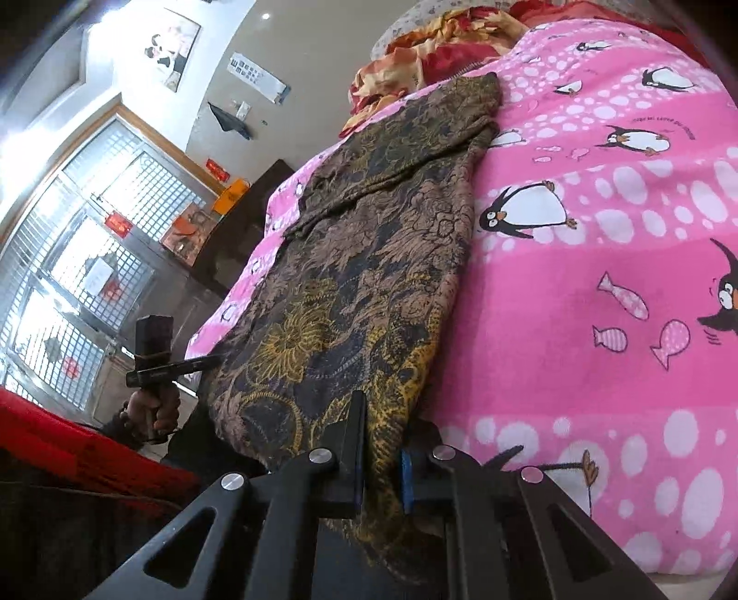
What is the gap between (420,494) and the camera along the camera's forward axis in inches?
2.48

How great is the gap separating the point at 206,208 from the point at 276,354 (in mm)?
2468

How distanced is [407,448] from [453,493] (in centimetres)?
2.2

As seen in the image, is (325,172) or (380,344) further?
(325,172)

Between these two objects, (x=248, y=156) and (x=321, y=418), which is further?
(x=248, y=156)

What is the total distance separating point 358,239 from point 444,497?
0.766 ft

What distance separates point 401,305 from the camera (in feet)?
0.45

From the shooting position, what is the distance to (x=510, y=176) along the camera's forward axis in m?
0.16

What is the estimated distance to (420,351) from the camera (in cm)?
10.9

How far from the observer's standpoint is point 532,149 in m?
0.16

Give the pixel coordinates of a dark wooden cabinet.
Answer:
(240,226)

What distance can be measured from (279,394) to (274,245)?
1.607 feet

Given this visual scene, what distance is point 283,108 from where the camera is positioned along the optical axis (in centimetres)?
130.2

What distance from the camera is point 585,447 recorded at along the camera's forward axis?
67mm

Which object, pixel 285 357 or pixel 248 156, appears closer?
pixel 285 357

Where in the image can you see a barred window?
(79, 259)

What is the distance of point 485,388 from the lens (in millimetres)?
100

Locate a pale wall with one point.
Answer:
[295, 51]

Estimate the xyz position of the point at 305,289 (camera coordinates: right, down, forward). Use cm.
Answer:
(-6.0, -3.5, 25.9)

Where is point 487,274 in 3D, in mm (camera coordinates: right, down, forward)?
(55, -25, 127)
